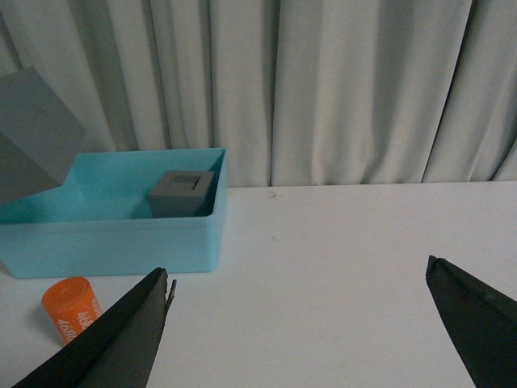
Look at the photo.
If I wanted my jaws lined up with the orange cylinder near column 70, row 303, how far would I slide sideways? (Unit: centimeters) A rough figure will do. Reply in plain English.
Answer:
It comes to 20 cm left.
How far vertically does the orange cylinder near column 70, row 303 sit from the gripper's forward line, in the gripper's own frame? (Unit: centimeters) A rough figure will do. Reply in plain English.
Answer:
Moving 19 cm down aligns it.
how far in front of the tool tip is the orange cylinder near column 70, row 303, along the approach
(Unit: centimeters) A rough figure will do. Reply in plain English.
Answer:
About 15 cm along the axis.
